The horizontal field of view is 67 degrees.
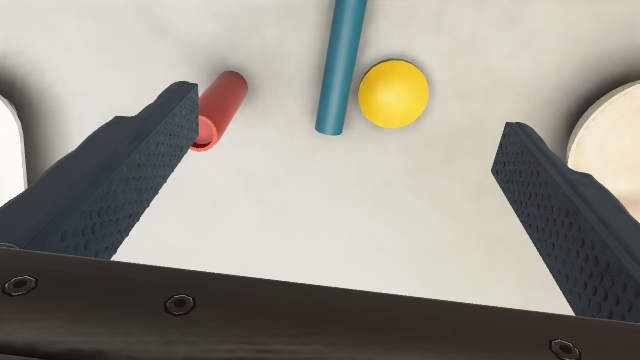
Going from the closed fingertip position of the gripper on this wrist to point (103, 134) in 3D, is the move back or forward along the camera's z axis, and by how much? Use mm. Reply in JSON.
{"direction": "back", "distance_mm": 61}

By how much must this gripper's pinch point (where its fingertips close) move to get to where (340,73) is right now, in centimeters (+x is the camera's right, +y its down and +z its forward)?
(0.1, -4.6, 10.3)

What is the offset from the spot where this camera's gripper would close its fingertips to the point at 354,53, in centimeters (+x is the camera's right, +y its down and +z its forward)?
(1.0, -5.9, 10.0)

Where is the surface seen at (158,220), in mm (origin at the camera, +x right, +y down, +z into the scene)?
(-132, 33, 394)

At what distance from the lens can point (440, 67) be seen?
324mm

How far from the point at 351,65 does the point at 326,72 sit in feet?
0.056

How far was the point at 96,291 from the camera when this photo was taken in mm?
73

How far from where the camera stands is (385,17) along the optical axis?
12.26 inches

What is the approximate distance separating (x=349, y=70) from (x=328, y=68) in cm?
1.4

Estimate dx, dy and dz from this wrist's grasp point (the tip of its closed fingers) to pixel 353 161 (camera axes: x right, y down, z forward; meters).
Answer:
(0.013, 0.008, 0.153)

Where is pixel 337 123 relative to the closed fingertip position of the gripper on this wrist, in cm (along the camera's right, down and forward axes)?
(0.0, -1.6, 12.0)

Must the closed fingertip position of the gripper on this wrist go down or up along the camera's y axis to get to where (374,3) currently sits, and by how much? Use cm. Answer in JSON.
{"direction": "up", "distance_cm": 9.1}

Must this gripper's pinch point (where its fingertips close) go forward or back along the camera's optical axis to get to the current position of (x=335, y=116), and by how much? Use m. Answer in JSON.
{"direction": "forward", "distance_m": 0.117}

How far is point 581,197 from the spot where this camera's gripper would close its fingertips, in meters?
0.095

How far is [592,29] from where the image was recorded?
30.8cm

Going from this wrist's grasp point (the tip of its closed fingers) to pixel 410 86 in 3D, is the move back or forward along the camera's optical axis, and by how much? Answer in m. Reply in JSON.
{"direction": "forward", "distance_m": 0.111}

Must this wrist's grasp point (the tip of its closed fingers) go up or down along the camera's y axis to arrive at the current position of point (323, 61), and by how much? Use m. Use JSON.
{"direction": "up", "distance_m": 0.058}

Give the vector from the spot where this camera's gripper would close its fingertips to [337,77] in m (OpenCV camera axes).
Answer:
(-0.001, -0.044, 0.104)

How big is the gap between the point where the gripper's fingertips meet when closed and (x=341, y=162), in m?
0.155

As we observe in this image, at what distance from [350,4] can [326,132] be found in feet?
0.277
